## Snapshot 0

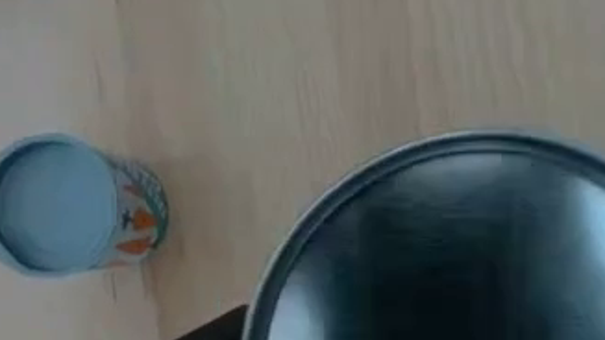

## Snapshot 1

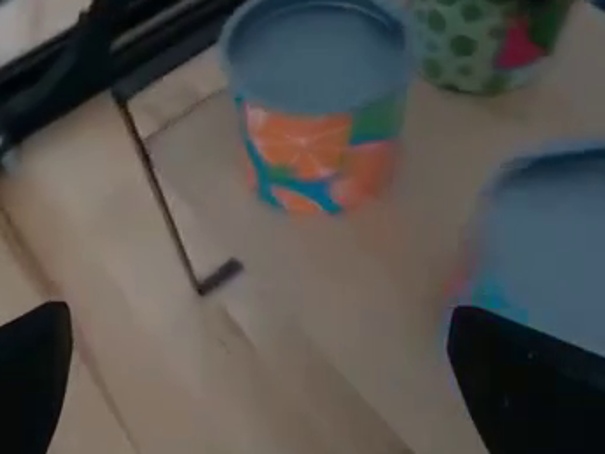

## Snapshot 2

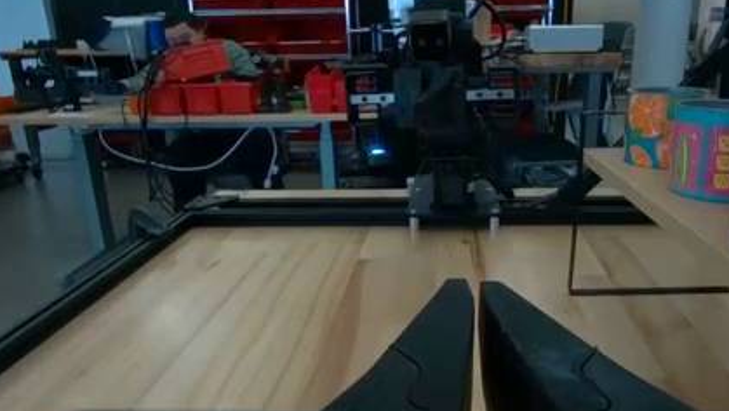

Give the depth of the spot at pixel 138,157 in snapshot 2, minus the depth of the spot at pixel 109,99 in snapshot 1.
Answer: 91.9 inches
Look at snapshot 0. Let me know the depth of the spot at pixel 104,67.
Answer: 14.2 inches
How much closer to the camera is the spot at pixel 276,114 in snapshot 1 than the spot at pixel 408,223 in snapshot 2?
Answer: 23.8 inches
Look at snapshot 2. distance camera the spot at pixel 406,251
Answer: 26.6 inches
